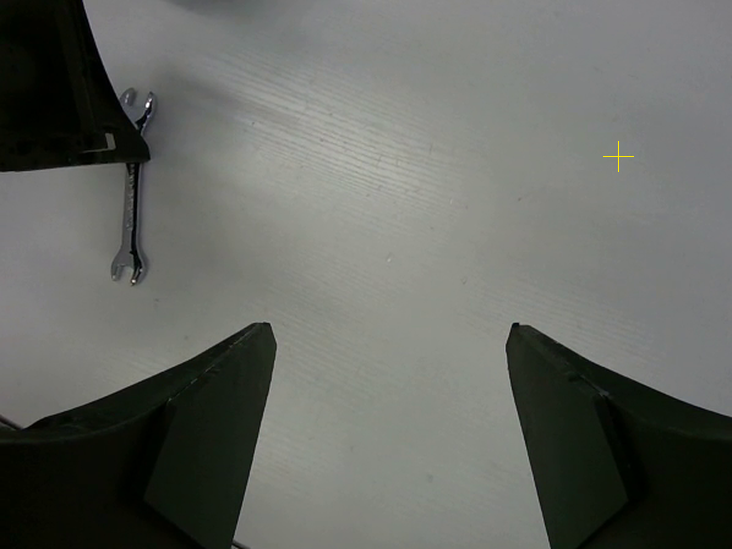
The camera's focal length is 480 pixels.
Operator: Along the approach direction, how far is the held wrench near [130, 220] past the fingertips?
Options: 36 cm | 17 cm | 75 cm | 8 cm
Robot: 17 cm
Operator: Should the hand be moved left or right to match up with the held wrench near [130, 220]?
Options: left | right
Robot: left
